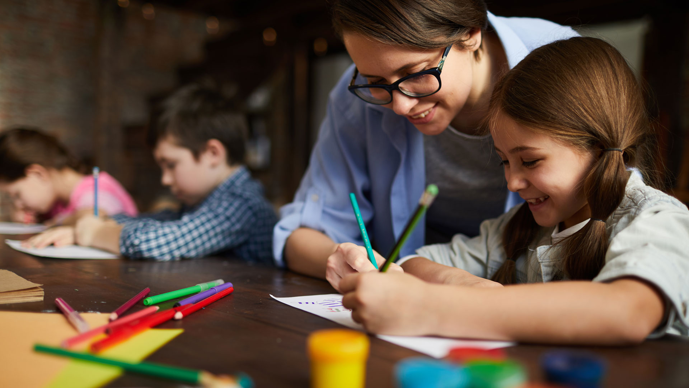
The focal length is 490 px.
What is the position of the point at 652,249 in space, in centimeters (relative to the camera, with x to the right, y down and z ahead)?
(41, 7, 66)

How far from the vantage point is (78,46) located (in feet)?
18.9

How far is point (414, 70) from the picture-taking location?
98cm

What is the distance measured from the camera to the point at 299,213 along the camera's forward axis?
4.29 ft

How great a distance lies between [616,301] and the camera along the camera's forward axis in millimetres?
602

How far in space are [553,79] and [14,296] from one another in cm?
99

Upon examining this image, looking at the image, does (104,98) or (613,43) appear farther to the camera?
(104,98)

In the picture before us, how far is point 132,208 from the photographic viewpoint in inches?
92.2

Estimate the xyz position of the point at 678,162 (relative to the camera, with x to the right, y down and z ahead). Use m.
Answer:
(2.28, -0.21, 3.38)

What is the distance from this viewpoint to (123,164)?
493cm

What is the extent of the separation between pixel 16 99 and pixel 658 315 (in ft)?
20.7

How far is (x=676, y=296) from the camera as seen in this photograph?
616mm

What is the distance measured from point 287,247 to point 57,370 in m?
0.73

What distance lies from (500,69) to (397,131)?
283mm

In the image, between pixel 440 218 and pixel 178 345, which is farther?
pixel 440 218

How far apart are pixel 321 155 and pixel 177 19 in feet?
19.1

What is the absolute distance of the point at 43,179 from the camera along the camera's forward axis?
85.7 inches

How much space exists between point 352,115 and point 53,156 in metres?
1.59

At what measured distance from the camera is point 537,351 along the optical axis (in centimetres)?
59

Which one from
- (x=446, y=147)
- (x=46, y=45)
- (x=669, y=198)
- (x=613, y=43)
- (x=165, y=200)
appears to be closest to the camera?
(x=669, y=198)

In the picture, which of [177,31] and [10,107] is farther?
[177,31]

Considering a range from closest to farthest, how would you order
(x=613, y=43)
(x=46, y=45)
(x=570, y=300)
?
(x=570, y=300) < (x=613, y=43) < (x=46, y=45)

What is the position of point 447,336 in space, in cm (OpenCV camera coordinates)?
(13, 18, 63)
